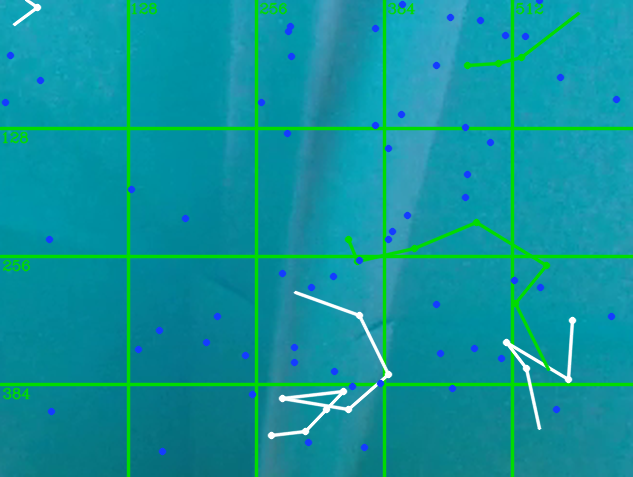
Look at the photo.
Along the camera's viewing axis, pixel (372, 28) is 7 cm out.
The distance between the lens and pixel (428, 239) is 8 cm.
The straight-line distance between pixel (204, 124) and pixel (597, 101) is 4 cm.
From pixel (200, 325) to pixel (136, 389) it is 1 cm.
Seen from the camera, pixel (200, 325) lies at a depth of 8 cm.
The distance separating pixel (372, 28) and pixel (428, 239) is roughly 2 cm.
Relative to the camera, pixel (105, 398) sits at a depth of 8 cm.
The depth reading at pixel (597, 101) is 8 cm.
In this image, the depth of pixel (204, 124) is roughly 7 cm.
